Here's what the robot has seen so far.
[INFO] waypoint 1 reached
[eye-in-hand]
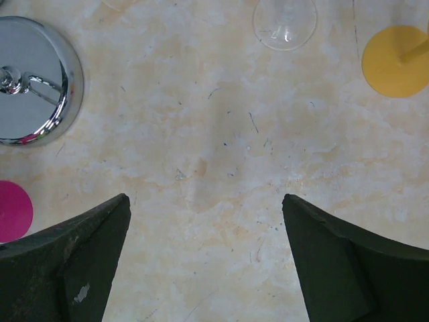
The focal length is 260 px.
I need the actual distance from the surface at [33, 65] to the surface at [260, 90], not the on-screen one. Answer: 25.0 cm
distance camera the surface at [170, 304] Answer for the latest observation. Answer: 30.2 cm
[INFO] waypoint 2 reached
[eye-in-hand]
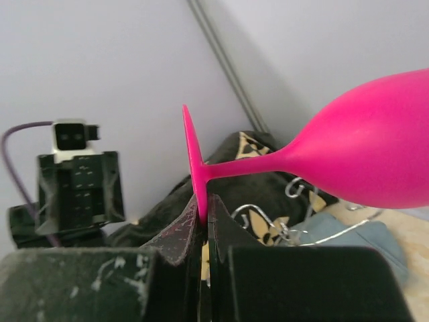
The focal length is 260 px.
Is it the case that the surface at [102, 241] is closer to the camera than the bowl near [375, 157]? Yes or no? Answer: no
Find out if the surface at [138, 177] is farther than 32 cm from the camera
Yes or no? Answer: yes
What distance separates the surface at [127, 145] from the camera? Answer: 73.7 cm
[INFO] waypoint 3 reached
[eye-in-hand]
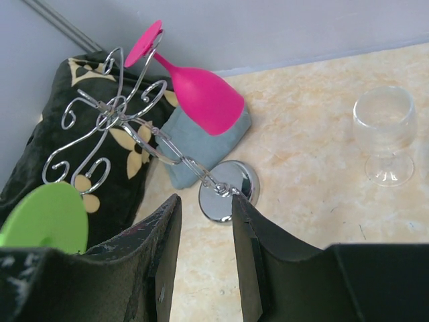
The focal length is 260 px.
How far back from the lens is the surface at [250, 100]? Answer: 66.8 cm
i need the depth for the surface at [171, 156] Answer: 70.0 cm
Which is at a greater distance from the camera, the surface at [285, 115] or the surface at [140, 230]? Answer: the surface at [285, 115]
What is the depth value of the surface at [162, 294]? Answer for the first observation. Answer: 30.2 cm
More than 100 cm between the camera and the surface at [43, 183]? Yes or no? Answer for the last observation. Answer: no
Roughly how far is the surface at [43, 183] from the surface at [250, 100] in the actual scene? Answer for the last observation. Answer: 53.5 cm
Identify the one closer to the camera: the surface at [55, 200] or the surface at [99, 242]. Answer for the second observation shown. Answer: the surface at [55, 200]
